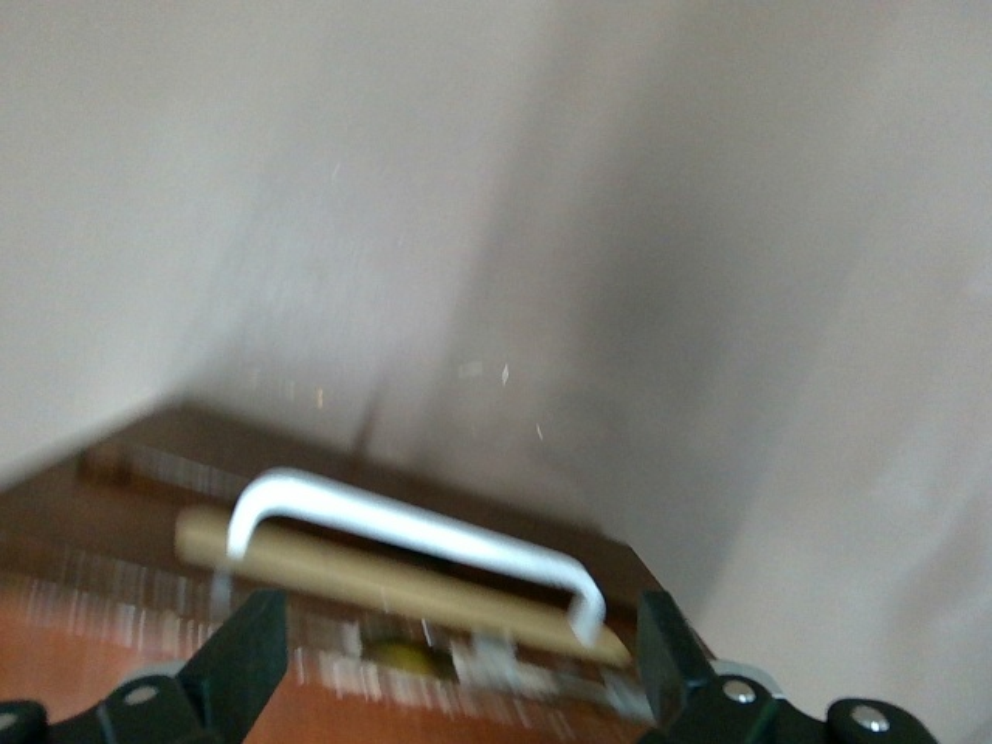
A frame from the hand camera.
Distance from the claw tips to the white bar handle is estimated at 11.4 cm.
